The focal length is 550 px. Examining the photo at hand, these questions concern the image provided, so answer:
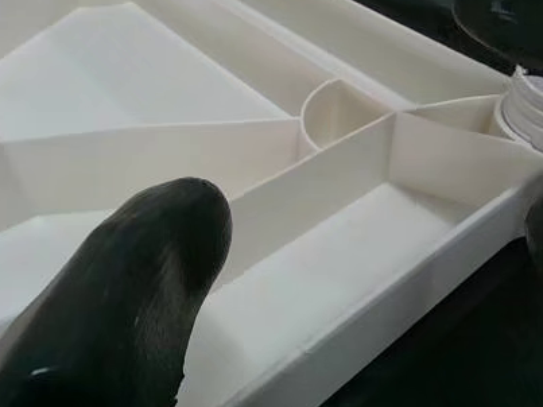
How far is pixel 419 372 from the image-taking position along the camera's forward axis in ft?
0.466

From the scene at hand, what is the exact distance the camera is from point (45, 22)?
0.268 meters

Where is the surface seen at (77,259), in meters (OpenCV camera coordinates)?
(-0.024, 0.007, 0.072)

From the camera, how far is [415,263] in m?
0.116

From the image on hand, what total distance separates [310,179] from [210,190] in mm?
57

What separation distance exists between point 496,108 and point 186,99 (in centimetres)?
12.4

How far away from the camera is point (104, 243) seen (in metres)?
0.074

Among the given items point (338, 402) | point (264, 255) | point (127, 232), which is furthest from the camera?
point (264, 255)

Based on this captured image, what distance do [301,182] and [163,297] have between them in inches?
3.17

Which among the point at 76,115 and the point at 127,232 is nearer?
the point at 127,232

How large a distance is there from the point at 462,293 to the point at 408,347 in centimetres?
2.8

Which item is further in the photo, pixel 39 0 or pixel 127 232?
pixel 39 0

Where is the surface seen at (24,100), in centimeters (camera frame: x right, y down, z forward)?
(-9.9, -4.2, 23.2)

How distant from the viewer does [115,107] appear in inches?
8.88

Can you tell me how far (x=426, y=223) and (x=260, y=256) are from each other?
0.052 m

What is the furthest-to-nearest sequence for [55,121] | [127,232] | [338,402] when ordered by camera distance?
[55,121] > [338,402] > [127,232]

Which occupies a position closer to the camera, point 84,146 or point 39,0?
point 84,146

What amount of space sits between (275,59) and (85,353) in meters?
0.164

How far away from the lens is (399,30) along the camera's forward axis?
204mm

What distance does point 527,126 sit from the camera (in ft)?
0.459

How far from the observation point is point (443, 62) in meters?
0.194

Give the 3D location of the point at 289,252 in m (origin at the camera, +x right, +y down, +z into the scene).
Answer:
(0.005, 0.015, 0.165)

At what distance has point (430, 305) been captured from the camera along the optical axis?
0.455 feet
